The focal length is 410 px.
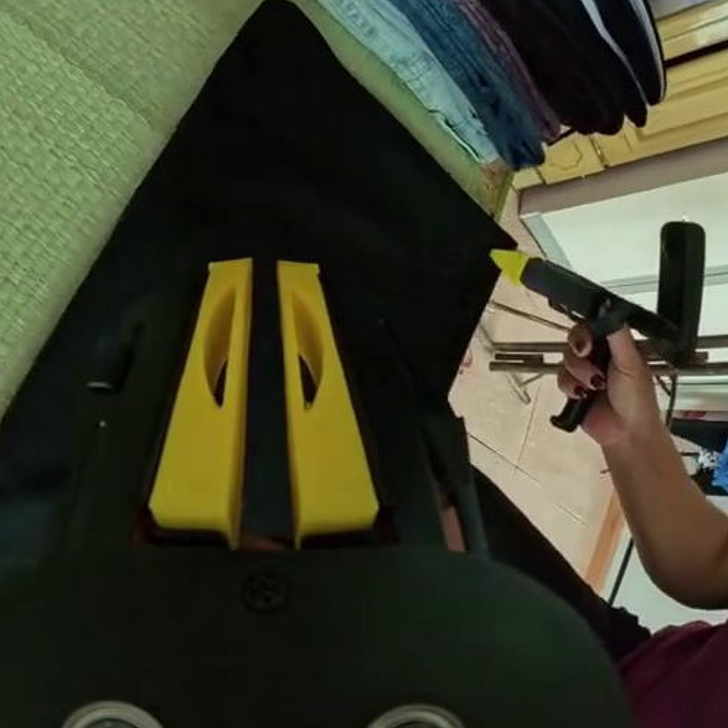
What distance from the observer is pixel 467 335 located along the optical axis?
51.7 centimetres

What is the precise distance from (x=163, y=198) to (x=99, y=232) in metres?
0.060

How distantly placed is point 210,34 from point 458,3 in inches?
11.21

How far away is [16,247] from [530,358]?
7.452 ft

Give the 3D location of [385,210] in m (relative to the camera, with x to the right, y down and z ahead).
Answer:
(0.028, -0.166, 0.436)

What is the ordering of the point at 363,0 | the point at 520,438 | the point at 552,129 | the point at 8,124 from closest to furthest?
the point at 8,124, the point at 363,0, the point at 552,129, the point at 520,438

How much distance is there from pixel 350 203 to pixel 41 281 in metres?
0.301

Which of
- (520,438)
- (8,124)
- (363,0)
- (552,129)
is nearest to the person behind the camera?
(8,124)

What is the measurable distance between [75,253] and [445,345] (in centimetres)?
40.3

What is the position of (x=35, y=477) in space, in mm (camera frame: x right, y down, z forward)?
(-232, 97, 237)

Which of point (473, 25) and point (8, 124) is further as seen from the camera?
point (473, 25)

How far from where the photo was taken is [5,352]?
0.730 ft

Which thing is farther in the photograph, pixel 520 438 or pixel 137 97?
pixel 520 438

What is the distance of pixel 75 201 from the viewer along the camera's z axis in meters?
0.244

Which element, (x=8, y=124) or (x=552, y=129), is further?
(x=552, y=129)

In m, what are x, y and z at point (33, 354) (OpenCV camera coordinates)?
(-0.238, 0.003, 0.237)

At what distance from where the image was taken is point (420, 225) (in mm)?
471

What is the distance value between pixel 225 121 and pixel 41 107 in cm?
16.3

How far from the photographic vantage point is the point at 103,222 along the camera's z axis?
0.859ft

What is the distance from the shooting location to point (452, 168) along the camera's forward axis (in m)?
0.543

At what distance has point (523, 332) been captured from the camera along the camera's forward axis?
2554mm

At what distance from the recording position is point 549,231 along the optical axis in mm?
2707

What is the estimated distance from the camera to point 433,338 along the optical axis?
48.6 centimetres
